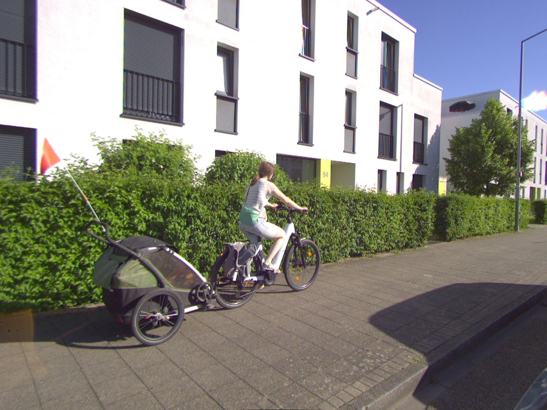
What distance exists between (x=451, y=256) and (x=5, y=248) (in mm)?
8204

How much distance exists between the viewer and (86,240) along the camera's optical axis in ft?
13.6

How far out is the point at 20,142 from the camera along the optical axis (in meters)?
6.76

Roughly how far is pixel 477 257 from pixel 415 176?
9480mm

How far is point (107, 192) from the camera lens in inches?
164

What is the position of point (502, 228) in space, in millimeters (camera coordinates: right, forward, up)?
(9688, 14113, -970)

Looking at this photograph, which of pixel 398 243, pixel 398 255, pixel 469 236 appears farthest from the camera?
pixel 469 236

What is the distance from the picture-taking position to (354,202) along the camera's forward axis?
7.30m

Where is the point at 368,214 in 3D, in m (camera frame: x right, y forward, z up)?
(2.18, 7.71, -0.21)

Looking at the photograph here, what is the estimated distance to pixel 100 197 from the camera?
420 cm

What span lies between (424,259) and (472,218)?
5.98 m

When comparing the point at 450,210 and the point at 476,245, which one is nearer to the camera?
the point at 476,245

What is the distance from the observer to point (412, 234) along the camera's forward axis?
8995 millimetres

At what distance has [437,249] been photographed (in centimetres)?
881

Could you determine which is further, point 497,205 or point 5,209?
point 497,205

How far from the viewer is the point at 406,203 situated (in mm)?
8799

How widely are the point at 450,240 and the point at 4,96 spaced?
11696mm

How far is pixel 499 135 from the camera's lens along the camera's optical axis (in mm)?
15941

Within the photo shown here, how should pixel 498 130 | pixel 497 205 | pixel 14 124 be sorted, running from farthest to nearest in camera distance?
pixel 498 130, pixel 497 205, pixel 14 124

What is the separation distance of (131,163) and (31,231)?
1.91m

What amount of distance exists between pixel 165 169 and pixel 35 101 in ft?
10.8

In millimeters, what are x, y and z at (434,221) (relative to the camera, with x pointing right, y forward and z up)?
(5340, 11075, -519)
